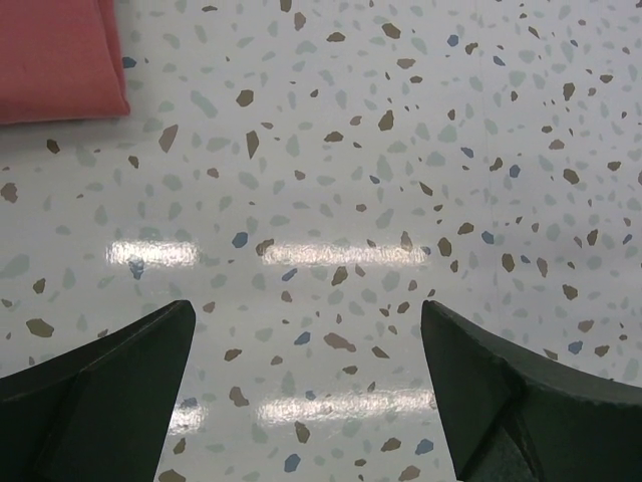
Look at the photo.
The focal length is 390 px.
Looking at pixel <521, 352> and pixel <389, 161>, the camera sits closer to pixel <521, 352>.
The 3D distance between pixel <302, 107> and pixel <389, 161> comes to 10 cm.
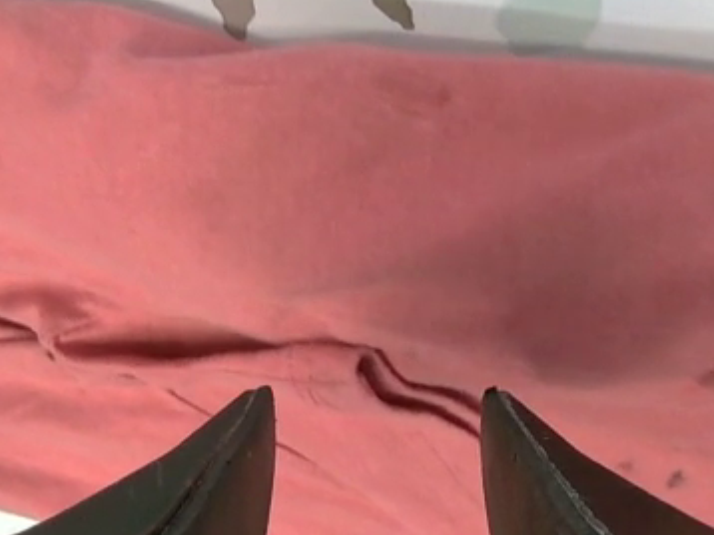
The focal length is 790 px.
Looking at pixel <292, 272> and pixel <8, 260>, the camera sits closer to pixel <292, 272>.
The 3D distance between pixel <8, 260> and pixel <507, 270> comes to 15 cm.
